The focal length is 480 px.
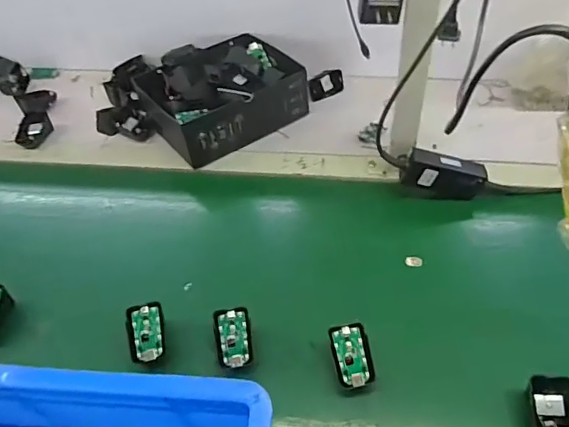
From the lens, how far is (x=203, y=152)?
0.771 metres

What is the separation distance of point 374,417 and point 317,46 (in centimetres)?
76.3

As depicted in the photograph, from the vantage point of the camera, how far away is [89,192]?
792 mm

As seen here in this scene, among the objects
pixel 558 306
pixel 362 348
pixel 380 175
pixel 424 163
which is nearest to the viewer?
pixel 362 348

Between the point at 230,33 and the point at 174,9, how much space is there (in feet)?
0.401

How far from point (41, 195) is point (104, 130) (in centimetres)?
16.9

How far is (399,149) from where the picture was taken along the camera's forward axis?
693 millimetres

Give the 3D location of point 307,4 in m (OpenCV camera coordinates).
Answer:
(0.047, -0.425, 0.976)

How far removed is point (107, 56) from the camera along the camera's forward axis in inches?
40.20

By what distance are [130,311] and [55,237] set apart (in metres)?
0.213

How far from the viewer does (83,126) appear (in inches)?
35.63

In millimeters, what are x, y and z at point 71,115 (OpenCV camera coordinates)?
(-408, -187, 931)

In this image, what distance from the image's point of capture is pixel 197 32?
3.383 feet

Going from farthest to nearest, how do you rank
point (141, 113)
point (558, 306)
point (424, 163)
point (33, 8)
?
point (558, 306), point (33, 8), point (141, 113), point (424, 163)

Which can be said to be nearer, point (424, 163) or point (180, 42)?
point (424, 163)

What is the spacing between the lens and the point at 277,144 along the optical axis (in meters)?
0.815

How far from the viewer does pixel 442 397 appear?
37.33 inches

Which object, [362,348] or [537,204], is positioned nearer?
[362,348]

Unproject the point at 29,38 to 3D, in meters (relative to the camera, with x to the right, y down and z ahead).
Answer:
(-0.514, -0.354, 0.987)

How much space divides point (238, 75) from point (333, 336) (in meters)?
0.481

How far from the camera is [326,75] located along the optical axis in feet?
2.955

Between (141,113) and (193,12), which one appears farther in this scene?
(193,12)

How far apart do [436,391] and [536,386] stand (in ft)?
1.634
